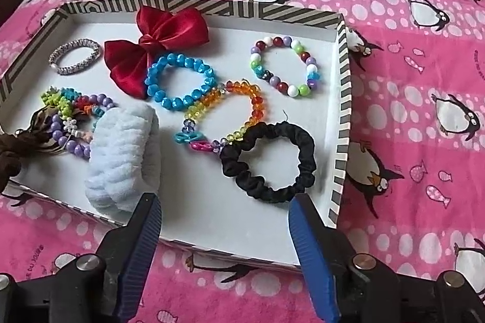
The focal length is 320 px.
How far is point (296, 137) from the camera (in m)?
0.216
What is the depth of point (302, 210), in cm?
10.5
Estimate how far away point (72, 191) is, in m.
0.232
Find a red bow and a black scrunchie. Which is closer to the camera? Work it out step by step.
Red bow: pixel (164, 30), depth ≈ 30.0 cm
Black scrunchie: pixel (235, 168), depth ≈ 21.7 cm
Compare the depths: 21.7 < 30.0
Closer: black scrunchie
